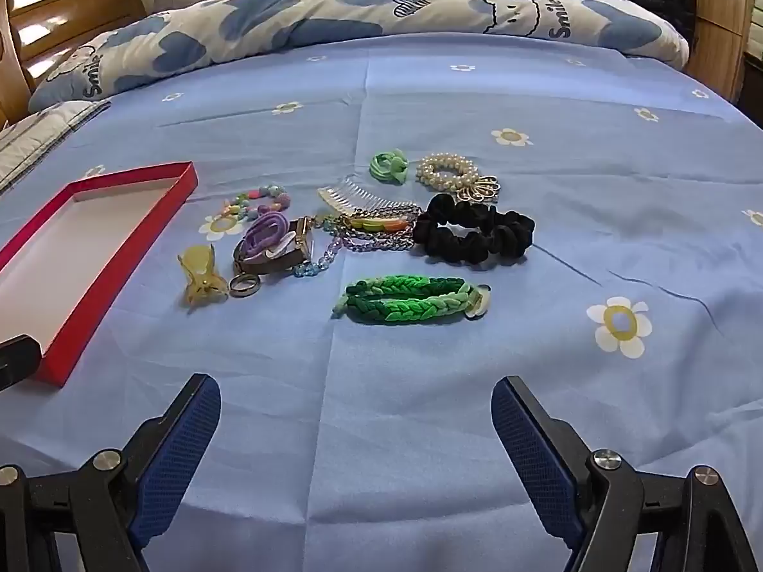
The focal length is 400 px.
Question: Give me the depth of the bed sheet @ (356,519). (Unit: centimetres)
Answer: 15 cm

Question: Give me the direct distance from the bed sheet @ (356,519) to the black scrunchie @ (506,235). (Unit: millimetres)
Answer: 202 mm

